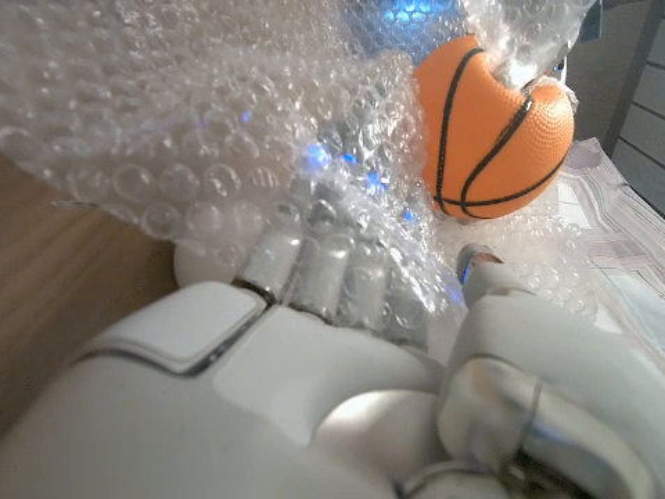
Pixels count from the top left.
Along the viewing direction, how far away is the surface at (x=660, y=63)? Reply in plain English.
About 136.4 cm.
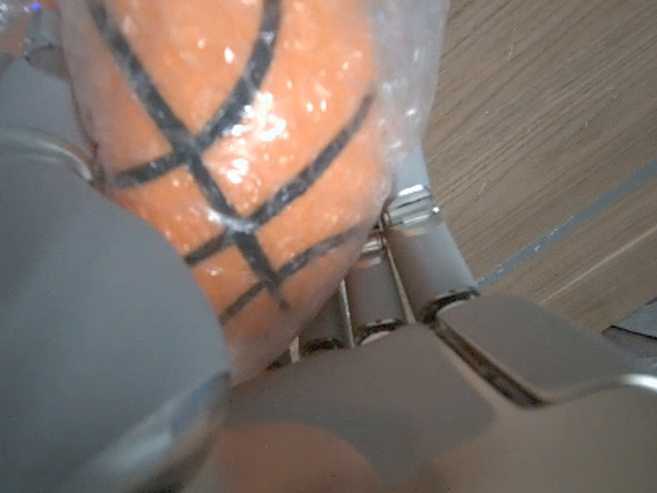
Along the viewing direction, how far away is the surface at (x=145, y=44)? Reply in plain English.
About 6.8 cm.
